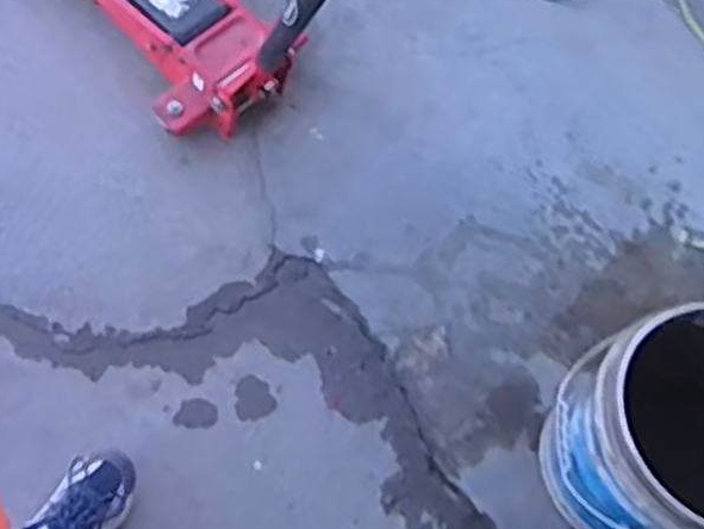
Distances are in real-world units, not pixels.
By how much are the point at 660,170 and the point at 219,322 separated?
2.852ft

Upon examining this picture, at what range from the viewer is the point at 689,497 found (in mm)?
1585

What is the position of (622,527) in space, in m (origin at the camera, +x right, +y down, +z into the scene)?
(0.368, 0.361, 1.388)

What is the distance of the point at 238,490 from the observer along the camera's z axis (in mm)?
1467

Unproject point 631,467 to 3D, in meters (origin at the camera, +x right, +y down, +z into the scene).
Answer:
(0.335, 0.245, 1.215)

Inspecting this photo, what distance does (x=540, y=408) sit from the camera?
5.205ft

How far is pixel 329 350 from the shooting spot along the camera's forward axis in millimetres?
1571

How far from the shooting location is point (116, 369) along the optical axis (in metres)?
1.475

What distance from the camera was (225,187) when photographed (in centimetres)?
162.0

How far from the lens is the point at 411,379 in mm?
1577

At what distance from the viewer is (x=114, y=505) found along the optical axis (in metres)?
1.341

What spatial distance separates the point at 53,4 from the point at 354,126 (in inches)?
24.45

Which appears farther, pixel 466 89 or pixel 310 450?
pixel 466 89

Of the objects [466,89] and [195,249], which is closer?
[195,249]

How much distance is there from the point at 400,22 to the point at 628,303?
652 millimetres

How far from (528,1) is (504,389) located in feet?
2.586

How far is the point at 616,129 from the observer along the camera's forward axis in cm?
181.7

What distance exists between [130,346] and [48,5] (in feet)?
2.228

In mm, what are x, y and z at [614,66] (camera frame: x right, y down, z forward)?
(506, -392, 1869)

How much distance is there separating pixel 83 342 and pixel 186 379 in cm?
18.0
